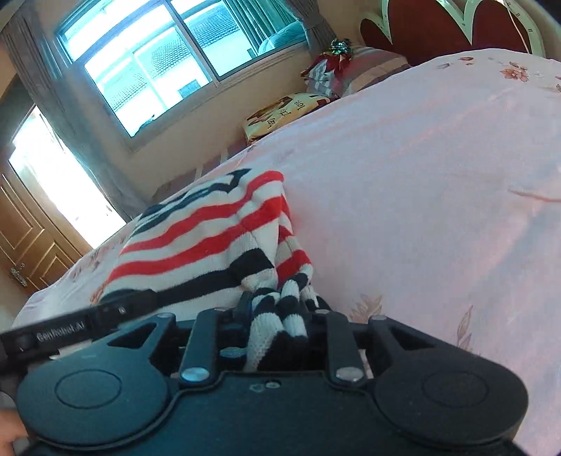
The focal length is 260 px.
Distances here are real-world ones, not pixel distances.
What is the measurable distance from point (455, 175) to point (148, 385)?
0.825 ft

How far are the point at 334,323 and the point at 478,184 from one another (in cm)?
18.4

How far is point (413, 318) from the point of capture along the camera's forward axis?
132 mm

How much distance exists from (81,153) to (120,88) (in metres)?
0.599

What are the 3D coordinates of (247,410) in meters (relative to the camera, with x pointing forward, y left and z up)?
(0.046, 0.006, -0.036)

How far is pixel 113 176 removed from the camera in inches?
66.22

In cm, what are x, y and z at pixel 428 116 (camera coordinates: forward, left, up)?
(27.2, -20.0, 15.9)

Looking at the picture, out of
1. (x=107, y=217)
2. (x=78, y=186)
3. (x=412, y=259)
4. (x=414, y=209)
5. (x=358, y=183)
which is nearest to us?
(x=412, y=259)

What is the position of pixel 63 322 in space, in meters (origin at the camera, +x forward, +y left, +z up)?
(0.124, 0.142, -0.056)

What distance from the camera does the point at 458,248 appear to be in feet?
0.474

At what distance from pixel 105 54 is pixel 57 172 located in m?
1.621

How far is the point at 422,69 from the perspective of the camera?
403mm

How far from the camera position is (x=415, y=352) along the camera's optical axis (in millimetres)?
62

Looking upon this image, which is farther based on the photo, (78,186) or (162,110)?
(78,186)

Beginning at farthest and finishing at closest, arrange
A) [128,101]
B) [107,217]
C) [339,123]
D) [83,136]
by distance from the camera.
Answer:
[107,217] > [128,101] > [83,136] > [339,123]

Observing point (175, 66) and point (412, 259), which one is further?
point (175, 66)

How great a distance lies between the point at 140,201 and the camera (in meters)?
1.875

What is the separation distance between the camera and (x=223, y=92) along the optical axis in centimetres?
162.1

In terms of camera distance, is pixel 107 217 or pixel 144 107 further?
pixel 107 217

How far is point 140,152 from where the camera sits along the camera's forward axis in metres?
1.742

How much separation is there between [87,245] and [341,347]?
2978mm

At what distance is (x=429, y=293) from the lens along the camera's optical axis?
13.7cm

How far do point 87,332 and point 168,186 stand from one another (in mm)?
1861
